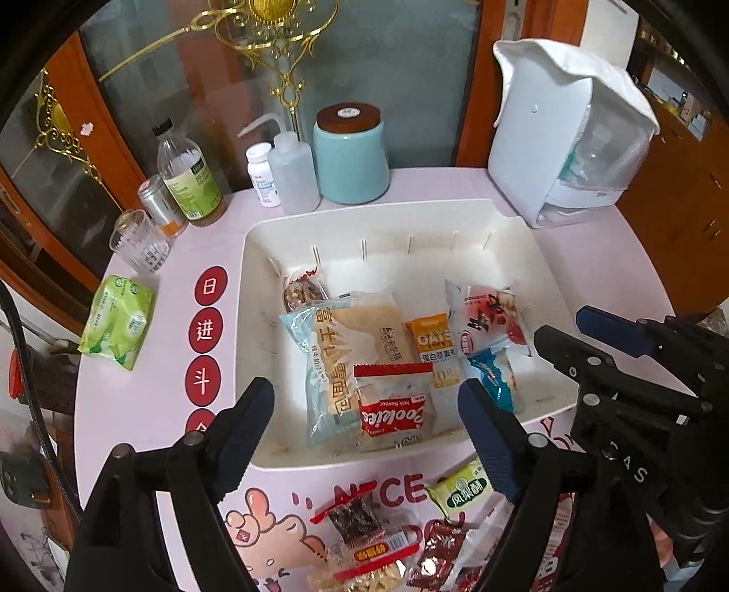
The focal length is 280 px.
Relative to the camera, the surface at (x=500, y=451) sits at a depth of 0.07 meters.
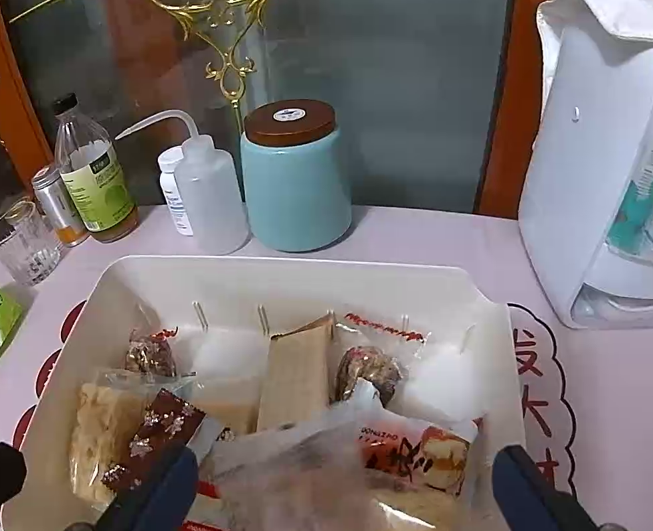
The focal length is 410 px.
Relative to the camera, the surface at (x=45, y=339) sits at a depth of 0.38 meters.
